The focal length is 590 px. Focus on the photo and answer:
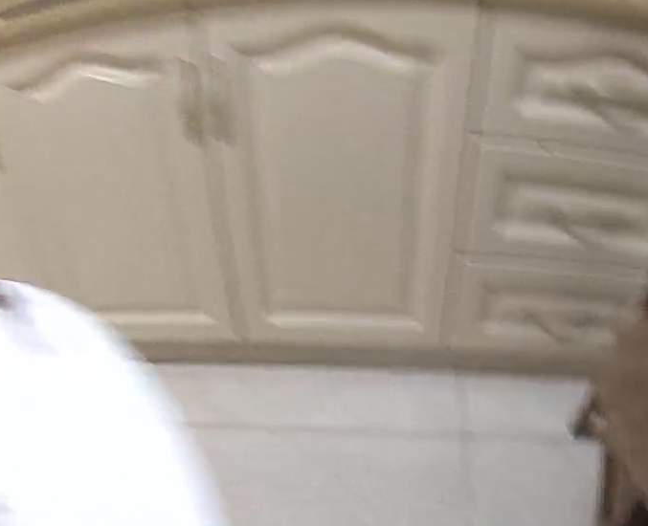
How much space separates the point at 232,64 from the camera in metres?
0.88

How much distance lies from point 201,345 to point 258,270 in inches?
9.74

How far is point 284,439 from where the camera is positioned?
3.609 ft

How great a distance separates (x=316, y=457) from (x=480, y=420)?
0.33 metres

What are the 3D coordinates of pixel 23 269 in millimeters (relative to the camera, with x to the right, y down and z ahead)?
(-621, -22, 1149)

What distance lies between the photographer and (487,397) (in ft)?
3.80

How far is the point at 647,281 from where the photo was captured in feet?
3.32

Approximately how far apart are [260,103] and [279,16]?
14.4cm

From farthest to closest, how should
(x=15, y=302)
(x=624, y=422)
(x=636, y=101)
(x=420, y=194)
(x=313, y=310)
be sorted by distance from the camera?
(x=313, y=310)
(x=420, y=194)
(x=636, y=101)
(x=624, y=422)
(x=15, y=302)

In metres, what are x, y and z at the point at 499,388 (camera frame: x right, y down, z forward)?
(0.354, 0.250, 1.172)

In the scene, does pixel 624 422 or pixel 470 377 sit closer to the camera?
pixel 624 422

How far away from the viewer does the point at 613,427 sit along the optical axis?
1.819 ft

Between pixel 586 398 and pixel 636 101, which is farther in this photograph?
pixel 586 398

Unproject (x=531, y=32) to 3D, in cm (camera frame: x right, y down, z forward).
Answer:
(27.7, -34.7, 79.8)

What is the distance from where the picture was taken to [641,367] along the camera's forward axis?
624 mm

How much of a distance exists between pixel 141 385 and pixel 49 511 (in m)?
0.07

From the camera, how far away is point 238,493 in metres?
1.01

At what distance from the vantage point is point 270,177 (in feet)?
3.26

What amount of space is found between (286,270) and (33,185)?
0.51 metres

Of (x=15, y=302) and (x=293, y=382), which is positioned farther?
(x=293, y=382)

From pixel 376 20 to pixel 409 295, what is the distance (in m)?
0.51

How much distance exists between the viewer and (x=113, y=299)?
3.897 feet

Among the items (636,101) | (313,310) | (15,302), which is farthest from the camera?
(313,310)
